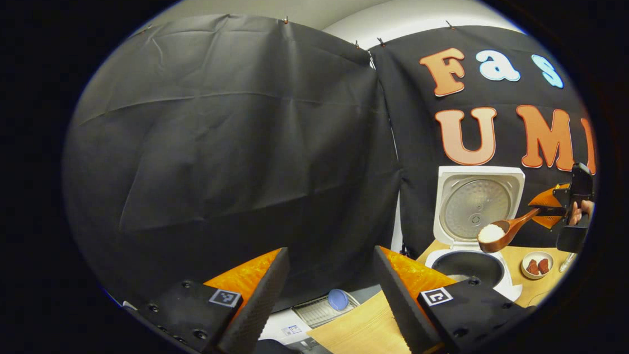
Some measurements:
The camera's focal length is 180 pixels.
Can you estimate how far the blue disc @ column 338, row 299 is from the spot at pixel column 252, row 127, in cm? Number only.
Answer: 136.1
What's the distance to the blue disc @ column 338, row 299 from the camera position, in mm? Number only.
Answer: 1034
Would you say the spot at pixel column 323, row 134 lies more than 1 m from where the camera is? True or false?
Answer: False
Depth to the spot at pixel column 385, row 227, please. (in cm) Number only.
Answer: 102.5
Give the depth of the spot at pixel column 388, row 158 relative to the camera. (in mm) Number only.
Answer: 979
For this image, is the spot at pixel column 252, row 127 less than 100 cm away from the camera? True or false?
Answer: True
